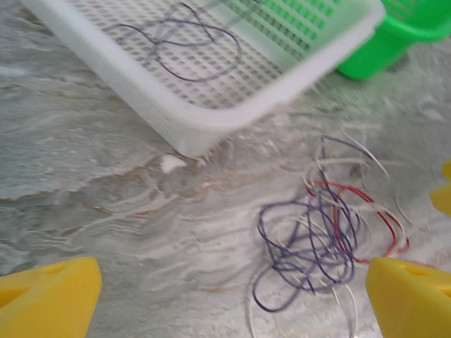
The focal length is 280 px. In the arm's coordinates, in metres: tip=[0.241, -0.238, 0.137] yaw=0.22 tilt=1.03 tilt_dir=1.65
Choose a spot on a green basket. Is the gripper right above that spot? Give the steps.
Green basket: at (403, 32)
Spot straight below the gripper: (193, 310)
Error right in the picture ≈ 0.178 m
Error up in the picture ≈ 0.243 m
Picture right, in the arm's axes = (cos(yaw), sin(yaw)) = (cos(0.22), sin(0.22)) = (0.976, 0.218)
Picture up, in the arm's axes = (-sin(yaw), cos(yaw)) = (-0.218, 0.976)
Move = error right × picture right + error up × picture up = 0.178 × (0.976, 0.218) + 0.243 × (-0.218, 0.976) = (0.121, 0.276) m
New position = tip + move = (0.241, -0.238) + (0.121, 0.276) = (0.362, 0.038) m
Distance to move = √(0.121² + 0.276²) = 0.301 m
Lined up (within 0.02 m)? 0.301 ≥ 0.02, so no
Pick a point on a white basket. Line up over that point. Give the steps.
White basket: at (285, 58)
Spot straight below the gripper: (193, 310)
Error right in the picture ≈ 0.091 m
Error up in the picture ≈ 0.281 m
Picture right, in the arm's axes = (cos(yaw), sin(yaw)) = (cos(0.22), sin(0.22)) = (0.976, 0.218)
Picture up, in the arm's axes = (-sin(yaw), cos(yaw)) = (-0.218, 0.976)
Move = error right × picture right + error up × picture up = 0.091 × (0.976, 0.218) + 0.281 × (-0.218, 0.976) = (0.028, 0.294) m
New position = tip + move = (0.241, -0.238) + (0.028, 0.294) = (0.269, 0.056) m
Distance to move = √(0.028² + 0.294²) = 0.295 m
Already lined up (within 0.02 m)? 0.295 ≥ 0.02, so no
